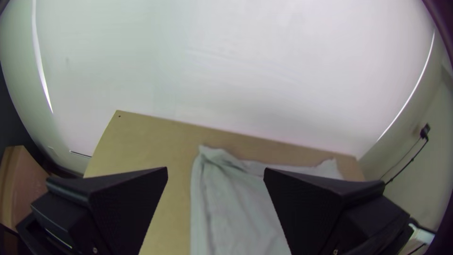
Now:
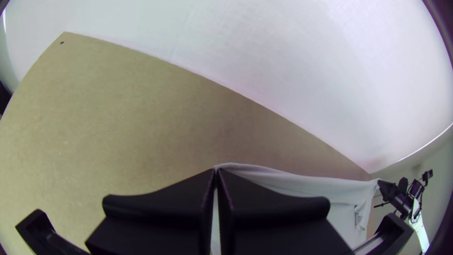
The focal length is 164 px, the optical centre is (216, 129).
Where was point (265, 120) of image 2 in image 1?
[224, 136]
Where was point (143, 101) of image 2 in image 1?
[168, 137]
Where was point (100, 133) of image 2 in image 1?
[154, 150]
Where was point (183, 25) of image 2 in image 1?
[176, 105]
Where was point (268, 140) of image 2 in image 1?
[226, 144]
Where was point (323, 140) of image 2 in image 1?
[274, 140]
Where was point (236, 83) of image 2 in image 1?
[206, 123]
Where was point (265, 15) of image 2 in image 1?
[205, 92]
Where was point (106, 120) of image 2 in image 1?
[156, 145]
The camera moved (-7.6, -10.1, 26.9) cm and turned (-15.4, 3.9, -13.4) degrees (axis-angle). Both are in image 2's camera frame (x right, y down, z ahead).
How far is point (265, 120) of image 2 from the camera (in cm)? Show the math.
Match in image 1: (224, 136)
Lens distortion: small
Corrected for the turn = (224, 136) rotated by (15.4, -3.9, 13.4) degrees = (216, 92)
Parallax in x = 216 − 265 = -49 px
Pixels from centre = 216 − 216 = 0 px
Depth = (focal length × move right − pixels from centre × move ahead) ÷ parallax = (164 × (-7.6) − 0 × 26.9) ÷ (-49) = (-1246.4 − 0) ÷ (-49) = -1246.4 ÷ (-49) = 25.4 cm
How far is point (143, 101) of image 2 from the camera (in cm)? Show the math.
Match in image 1: (168, 137)
Lens distortion: too large to triangulate
Estimated depth ≈ 16.7 cm
